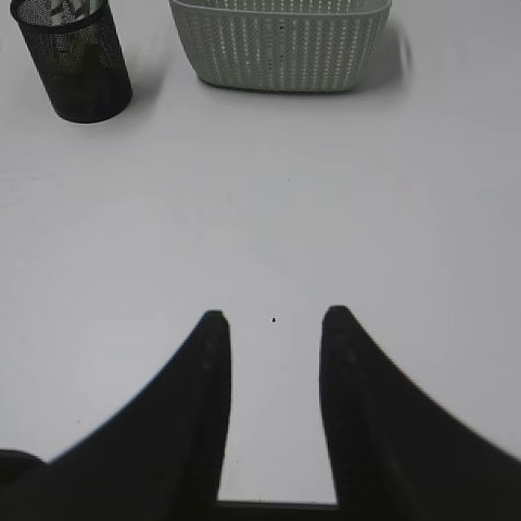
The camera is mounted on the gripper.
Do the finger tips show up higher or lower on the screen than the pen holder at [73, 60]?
The finger tips are lower in the photo.
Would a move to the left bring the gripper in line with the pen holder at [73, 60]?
yes
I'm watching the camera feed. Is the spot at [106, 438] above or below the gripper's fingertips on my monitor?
The spot at [106, 438] appears below the gripper's fingertips in the picture.
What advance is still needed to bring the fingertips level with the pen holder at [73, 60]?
About 14.8 in along the axis.
